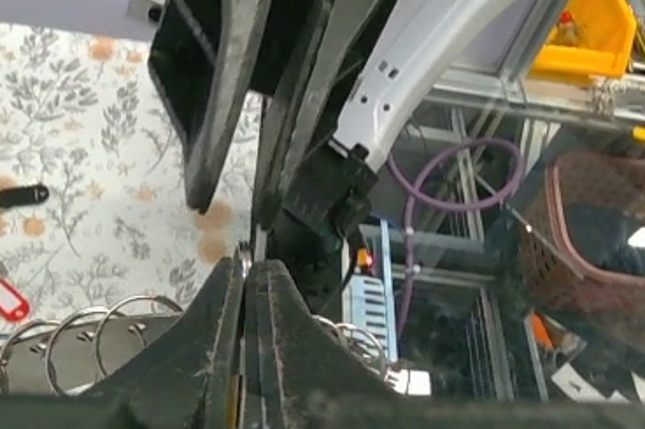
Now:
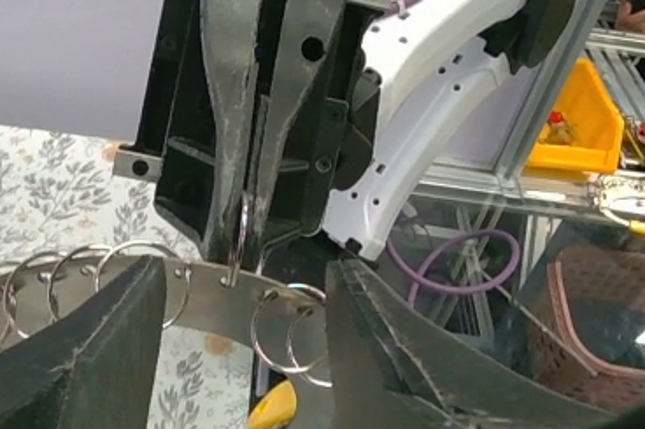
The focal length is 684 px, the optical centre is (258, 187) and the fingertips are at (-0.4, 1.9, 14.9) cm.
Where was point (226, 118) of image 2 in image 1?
[237, 11]
